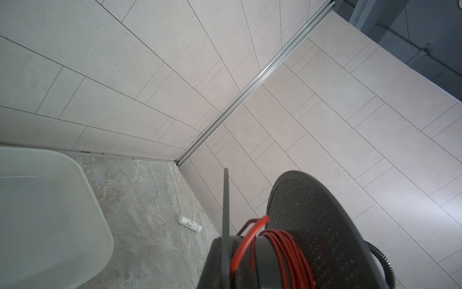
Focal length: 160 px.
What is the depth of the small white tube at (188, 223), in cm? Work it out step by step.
Actual size: about 9.7 cm
Opposite edges: (178, 218), (201, 230)
Apparent size = sqrt((201 - 178)^2 + (230 - 218)^2) = 26 px
Distance = focal length * actual size / apparent size = 160 * 9.7 / 26 = 59.7 cm
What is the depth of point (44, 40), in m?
0.275
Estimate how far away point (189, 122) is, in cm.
70.2
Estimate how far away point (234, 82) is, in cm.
68.9
